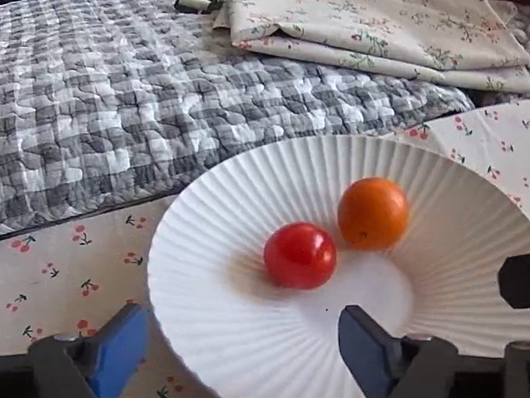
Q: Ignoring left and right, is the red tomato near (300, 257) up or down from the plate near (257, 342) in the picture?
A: Up.
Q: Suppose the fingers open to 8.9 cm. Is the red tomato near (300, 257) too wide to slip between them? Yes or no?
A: No.
